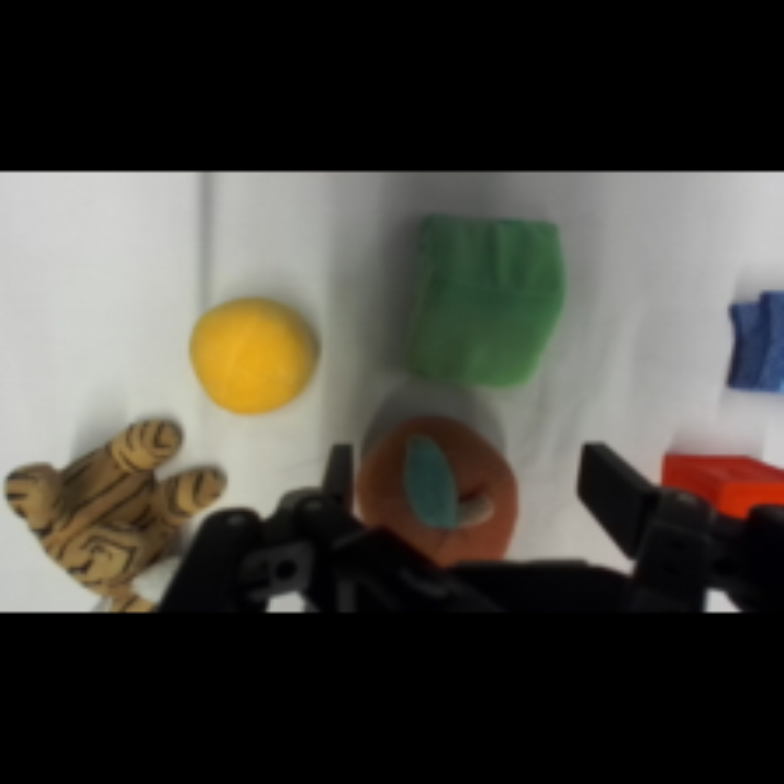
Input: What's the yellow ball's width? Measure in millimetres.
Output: About 65 mm
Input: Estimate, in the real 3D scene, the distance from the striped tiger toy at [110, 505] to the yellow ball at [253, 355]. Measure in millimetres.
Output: About 133 mm
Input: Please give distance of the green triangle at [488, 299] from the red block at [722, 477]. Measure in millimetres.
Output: About 168 mm
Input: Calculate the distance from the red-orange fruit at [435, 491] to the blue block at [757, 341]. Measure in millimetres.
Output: About 220 mm
